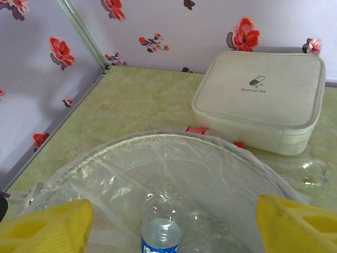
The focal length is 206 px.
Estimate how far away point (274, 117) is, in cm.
40.1
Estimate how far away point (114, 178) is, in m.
0.24
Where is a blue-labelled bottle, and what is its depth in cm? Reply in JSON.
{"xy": [162, 234], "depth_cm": 27.6}
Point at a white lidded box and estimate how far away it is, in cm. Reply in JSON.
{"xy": [261, 97], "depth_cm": 43.9}
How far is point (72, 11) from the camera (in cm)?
73.6
